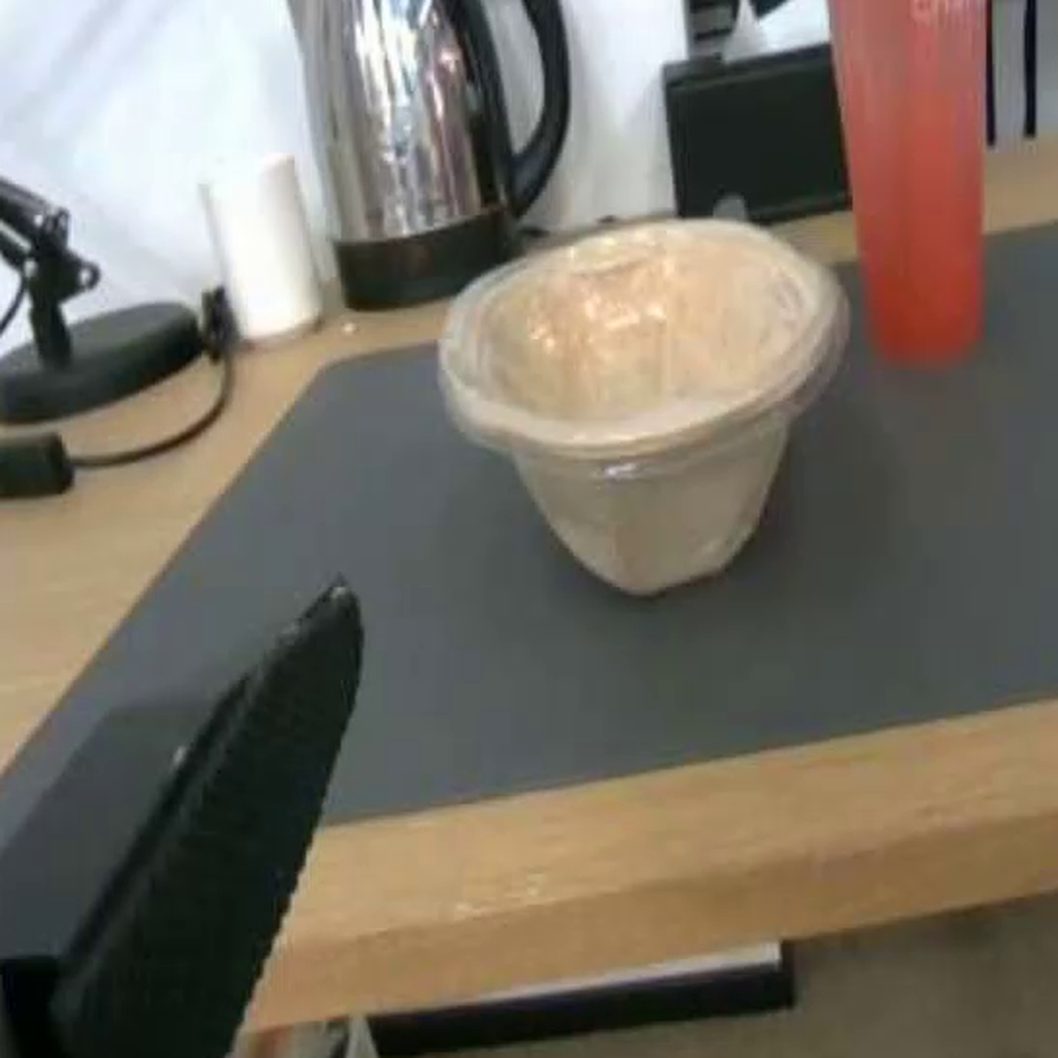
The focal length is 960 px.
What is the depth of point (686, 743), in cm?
28.6
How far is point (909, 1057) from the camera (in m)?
1.224
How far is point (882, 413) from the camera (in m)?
0.441
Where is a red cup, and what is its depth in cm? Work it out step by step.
Location: (909, 93)
Endpoints: (840, 106), (985, 106)
Size in the image = 985 - 840 = 145 px
Real size ~ 6.6 cm
Distance from the camera = focal length * real size / size in the image = 960 * 6.6 / 145 = 43.7 cm
